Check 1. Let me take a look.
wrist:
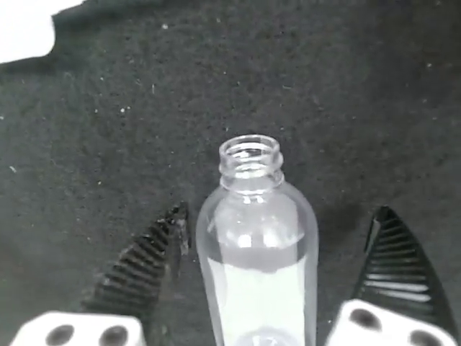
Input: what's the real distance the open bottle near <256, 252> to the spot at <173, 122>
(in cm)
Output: 5.5
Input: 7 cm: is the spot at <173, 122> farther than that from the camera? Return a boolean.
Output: True
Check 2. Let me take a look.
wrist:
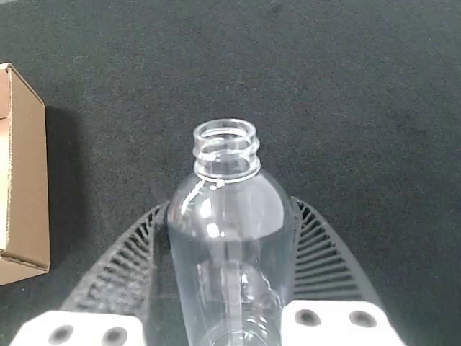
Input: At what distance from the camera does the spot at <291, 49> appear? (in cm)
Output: 30.3
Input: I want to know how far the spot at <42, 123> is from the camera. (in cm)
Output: 28.0
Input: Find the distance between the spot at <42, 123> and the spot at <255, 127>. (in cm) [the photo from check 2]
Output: 18.1
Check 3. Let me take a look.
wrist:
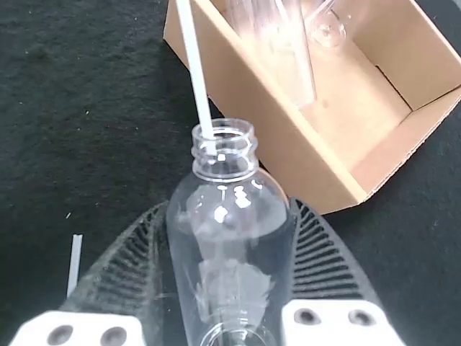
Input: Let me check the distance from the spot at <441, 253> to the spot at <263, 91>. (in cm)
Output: 17.6
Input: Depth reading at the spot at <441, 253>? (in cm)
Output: 23.0
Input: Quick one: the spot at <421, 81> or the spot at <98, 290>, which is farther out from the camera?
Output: spot at <421, 81>
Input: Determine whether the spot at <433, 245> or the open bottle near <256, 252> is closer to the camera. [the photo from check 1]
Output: open bottle near <256, 252>
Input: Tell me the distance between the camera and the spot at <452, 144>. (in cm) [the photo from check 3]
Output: 26.9
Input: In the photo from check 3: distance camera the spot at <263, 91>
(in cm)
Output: 16.9
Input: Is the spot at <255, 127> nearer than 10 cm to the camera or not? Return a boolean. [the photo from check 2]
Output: False
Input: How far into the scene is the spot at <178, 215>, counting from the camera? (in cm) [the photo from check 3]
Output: 11.2
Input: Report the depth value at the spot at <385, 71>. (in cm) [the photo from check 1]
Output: 10.7
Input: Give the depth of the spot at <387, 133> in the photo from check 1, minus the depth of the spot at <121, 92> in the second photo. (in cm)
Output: -18.3
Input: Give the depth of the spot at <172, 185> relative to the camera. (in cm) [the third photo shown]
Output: 18.9
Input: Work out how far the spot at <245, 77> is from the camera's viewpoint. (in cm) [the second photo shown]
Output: 29.4
